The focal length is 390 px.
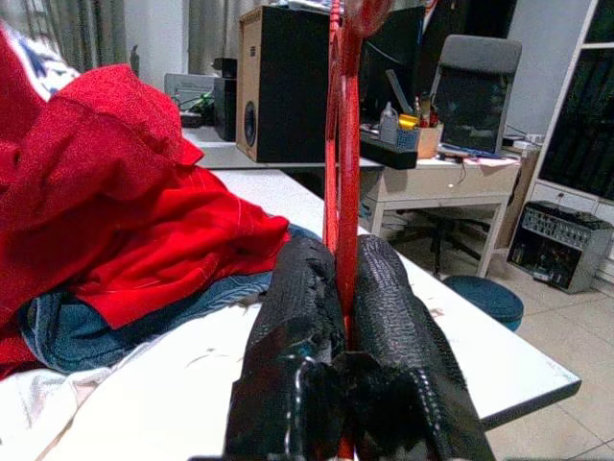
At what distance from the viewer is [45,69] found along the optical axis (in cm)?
25.1

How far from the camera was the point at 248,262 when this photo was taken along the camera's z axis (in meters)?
0.34

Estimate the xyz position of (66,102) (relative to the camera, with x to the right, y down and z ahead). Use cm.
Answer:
(-12.8, -6.6, 20.5)

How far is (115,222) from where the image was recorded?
0.25m

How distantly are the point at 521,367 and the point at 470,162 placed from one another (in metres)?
0.92

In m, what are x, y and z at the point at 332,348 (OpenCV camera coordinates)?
(0.004, 0.019, 0.060)

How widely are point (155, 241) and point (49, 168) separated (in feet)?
0.29

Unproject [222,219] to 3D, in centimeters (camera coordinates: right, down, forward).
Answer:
(-6.5, -0.6, 29.6)

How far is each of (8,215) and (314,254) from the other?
19.6 cm

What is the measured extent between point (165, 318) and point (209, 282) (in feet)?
0.14

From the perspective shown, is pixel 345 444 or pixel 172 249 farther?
pixel 172 249

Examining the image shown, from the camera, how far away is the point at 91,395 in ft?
0.73

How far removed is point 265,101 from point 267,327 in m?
0.86

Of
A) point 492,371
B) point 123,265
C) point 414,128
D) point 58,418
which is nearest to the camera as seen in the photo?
point 58,418

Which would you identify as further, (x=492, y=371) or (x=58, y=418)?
(x=492, y=371)

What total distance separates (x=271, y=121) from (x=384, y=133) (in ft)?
1.19

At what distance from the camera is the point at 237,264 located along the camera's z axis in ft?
1.08

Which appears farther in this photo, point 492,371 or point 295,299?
point 492,371

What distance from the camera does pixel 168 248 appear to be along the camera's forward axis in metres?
0.27

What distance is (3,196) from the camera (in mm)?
191

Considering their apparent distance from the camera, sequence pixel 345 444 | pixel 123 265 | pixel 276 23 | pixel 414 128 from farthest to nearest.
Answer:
pixel 414 128 > pixel 276 23 > pixel 123 265 > pixel 345 444

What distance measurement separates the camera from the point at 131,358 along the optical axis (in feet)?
0.81

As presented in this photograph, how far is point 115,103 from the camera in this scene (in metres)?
0.22
